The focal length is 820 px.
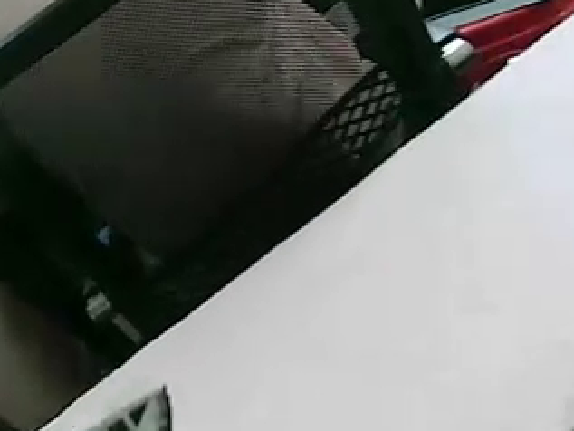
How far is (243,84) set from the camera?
86.5 cm

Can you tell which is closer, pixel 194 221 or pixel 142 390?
pixel 142 390

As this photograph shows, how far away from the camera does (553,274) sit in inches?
16.62

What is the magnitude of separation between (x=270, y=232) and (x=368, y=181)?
355 millimetres

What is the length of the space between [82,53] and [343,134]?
30.3 cm

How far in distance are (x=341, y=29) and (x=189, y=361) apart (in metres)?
0.483

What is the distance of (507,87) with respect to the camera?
0.581m

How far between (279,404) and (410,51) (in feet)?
1.713

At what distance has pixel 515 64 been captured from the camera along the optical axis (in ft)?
1.968

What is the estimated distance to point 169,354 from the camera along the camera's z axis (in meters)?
0.570

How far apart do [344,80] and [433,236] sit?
460 mm

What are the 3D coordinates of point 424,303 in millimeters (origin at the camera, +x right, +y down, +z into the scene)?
(76, 49, 460)

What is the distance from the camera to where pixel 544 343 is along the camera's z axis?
392mm

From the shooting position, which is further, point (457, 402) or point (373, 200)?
point (373, 200)

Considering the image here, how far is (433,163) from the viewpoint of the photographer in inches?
22.12

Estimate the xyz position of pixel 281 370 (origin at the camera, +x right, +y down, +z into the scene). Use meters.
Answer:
(-0.003, 0.093, 0.486)

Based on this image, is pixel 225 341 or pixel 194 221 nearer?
pixel 225 341

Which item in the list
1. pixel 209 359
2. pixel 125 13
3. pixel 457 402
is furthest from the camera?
pixel 125 13

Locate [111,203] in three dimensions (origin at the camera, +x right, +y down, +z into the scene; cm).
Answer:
(-20.0, -1.4, 91.8)

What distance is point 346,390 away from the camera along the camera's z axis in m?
0.441

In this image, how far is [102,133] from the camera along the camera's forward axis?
84.4 centimetres

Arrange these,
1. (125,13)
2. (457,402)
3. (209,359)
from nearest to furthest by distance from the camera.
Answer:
(457,402) < (209,359) < (125,13)

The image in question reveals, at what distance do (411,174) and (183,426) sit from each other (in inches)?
8.95
